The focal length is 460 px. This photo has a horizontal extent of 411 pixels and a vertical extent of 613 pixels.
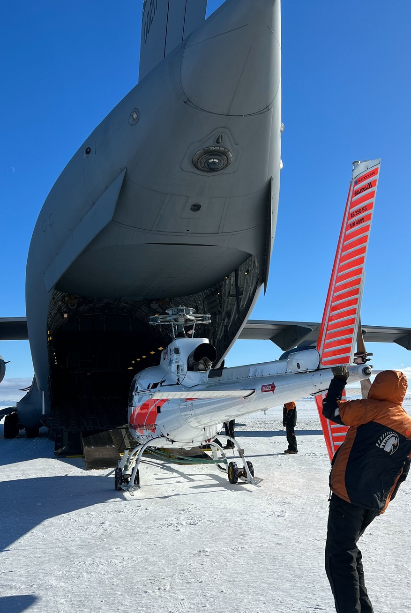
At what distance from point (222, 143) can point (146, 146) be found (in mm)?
902

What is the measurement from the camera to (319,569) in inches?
151

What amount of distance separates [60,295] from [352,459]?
25.9 feet

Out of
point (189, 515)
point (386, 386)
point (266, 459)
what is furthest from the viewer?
point (266, 459)

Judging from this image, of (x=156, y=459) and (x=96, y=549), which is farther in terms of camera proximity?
(x=156, y=459)

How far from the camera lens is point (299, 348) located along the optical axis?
4.62 meters

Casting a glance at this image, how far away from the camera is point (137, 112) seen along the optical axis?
562cm

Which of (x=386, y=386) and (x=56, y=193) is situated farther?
(x=56, y=193)

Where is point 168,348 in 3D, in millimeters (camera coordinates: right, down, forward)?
(-614, 717, 7815)

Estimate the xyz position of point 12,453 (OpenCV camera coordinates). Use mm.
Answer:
(-4749, 3628, 11456)

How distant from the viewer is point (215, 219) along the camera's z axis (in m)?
6.72

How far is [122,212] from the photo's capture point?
20.8 ft

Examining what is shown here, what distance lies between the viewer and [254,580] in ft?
11.9

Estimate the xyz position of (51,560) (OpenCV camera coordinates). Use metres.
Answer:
(-1.39, 2.30, 4.18)

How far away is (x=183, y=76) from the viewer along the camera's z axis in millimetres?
4997

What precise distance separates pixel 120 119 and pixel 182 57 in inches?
49.8

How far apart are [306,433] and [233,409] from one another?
10.5 meters

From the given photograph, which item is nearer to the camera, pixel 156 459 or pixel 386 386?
pixel 386 386

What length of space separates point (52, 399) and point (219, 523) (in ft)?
24.3

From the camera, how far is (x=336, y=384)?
3.27 meters

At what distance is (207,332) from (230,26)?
253 inches

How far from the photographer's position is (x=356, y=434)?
2900 mm

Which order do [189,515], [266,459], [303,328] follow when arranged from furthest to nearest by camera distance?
[303,328] → [266,459] → [189,515]
